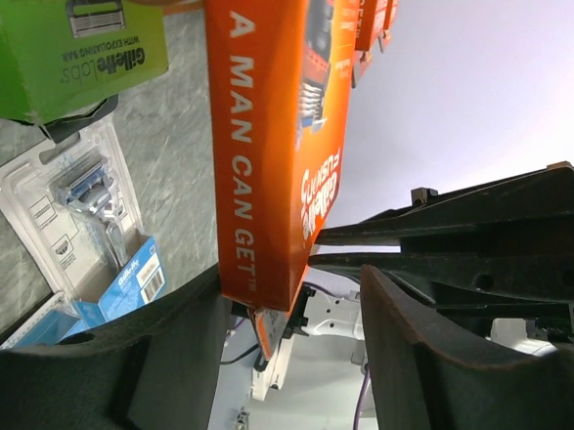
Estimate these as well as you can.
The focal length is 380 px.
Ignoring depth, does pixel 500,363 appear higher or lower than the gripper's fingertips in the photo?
lower
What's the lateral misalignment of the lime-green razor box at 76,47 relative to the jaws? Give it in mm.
92 mm to the left
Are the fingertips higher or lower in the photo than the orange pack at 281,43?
lower
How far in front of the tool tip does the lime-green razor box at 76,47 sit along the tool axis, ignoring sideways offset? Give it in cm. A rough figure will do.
around 7 cm
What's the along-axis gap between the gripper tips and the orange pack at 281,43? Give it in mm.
around 8 mm
